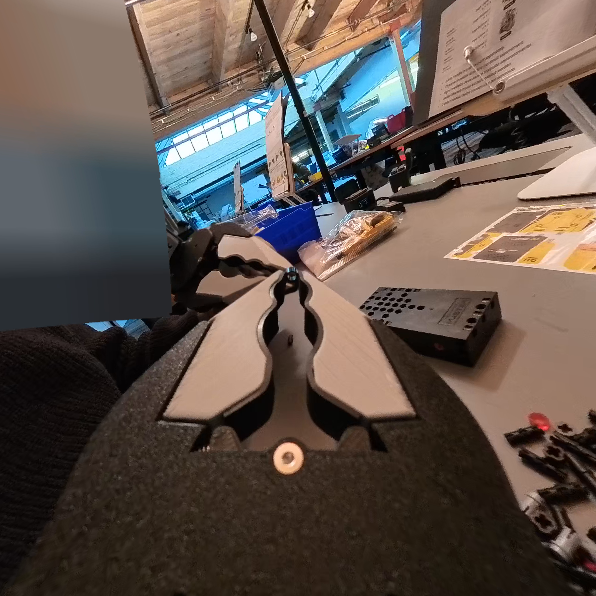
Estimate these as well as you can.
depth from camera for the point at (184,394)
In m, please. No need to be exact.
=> 0.07
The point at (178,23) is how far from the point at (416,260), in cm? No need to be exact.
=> 537
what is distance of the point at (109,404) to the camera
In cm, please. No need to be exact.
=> 25
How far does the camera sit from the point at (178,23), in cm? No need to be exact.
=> 359
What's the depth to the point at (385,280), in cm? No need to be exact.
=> 33
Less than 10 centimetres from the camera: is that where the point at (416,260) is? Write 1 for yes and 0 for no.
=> 0
